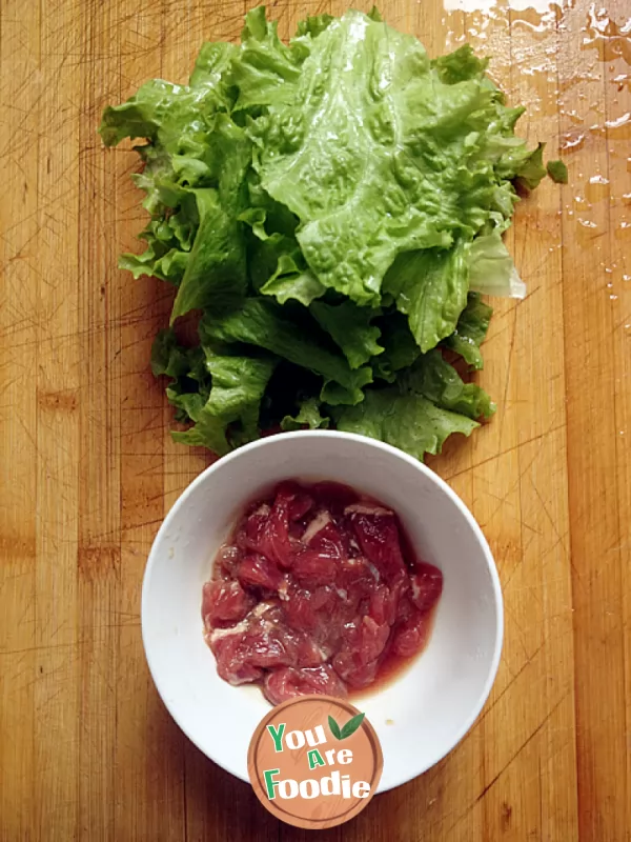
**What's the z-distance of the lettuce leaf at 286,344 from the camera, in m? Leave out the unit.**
0.409

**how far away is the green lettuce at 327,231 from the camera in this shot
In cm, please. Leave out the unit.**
37.9

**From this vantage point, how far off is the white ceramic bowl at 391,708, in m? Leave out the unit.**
0.413

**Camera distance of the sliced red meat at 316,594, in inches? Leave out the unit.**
16.1

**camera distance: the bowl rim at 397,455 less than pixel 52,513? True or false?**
True

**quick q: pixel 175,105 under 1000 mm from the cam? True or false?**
True

